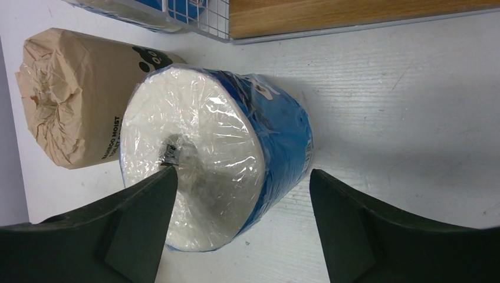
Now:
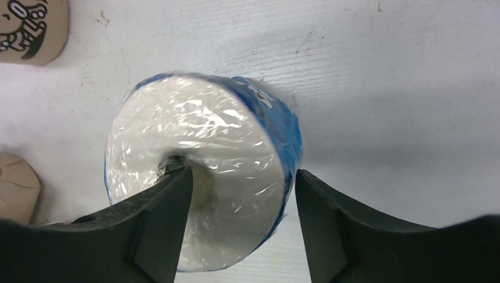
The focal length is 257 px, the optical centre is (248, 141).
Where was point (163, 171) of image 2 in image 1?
moved
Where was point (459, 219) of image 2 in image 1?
out of view
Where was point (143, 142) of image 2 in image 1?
moved
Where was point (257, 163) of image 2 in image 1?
moved
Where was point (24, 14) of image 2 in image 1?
hidden
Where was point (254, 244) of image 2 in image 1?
moved
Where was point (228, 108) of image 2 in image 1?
moved
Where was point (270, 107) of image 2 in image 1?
moved
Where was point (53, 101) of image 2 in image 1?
hidden
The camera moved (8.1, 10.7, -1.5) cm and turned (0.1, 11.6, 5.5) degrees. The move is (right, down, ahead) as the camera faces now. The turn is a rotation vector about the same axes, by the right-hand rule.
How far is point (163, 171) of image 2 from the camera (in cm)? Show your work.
In image 1: it moved, so can't triangulate
Estimated depth ≈ 14.1 cm
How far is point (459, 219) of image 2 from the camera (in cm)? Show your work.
In image 1: out of view, so can't triangulate
Estimated depth ≈ 19.2 cm
